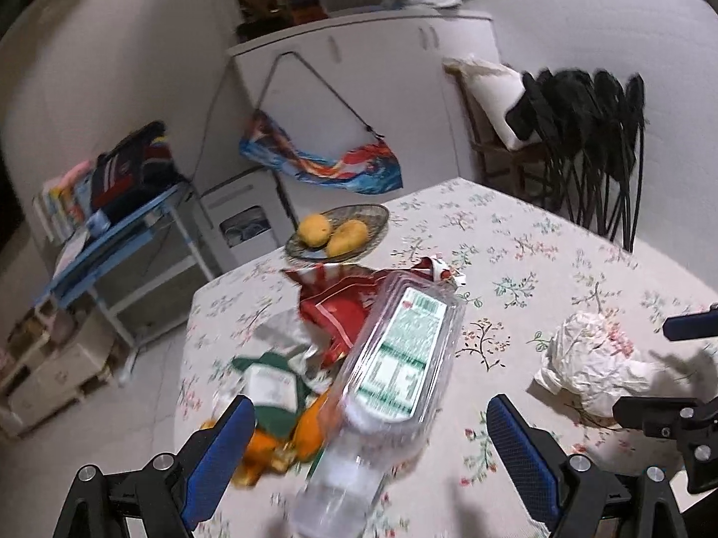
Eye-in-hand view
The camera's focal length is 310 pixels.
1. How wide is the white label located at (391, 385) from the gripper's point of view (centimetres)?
2.9
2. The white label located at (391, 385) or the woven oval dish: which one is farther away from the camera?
woven oval dish
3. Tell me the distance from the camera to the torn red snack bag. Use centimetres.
22.9
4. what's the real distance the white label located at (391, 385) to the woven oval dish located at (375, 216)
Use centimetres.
31.4
